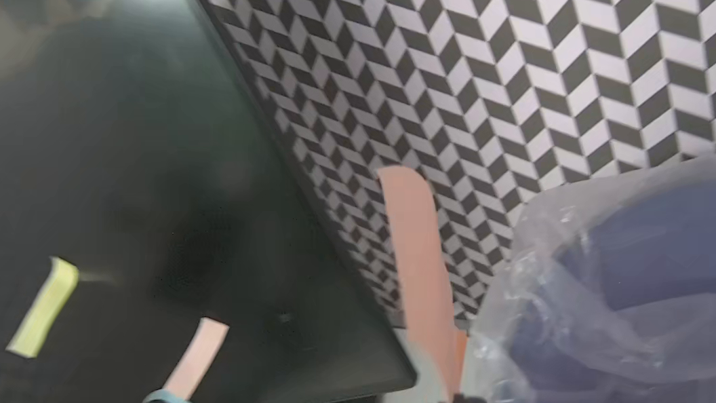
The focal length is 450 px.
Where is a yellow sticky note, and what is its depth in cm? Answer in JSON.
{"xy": [28, 339], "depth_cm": 36.2}
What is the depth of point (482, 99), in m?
0.412
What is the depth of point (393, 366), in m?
0.319
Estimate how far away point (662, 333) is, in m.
0.256
